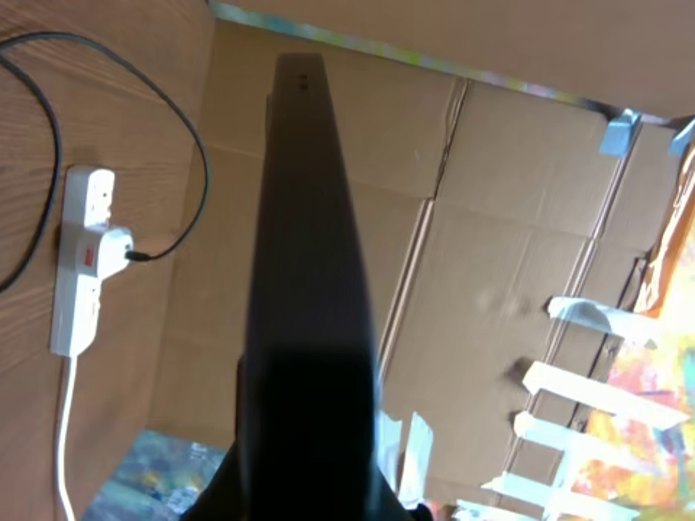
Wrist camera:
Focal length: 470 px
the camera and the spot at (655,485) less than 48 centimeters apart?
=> no
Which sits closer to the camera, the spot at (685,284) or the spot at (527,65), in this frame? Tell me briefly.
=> I'd say the spot at (527,65).
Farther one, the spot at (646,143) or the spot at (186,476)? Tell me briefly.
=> It's the spot at (186,476).
